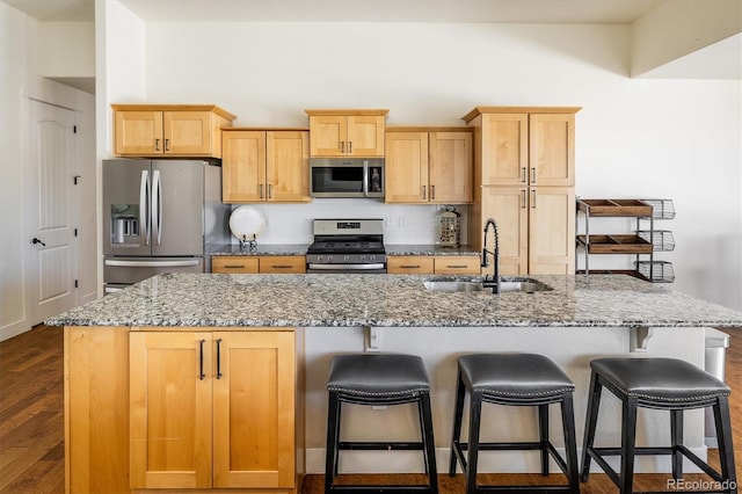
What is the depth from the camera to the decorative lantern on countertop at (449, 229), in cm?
499.6
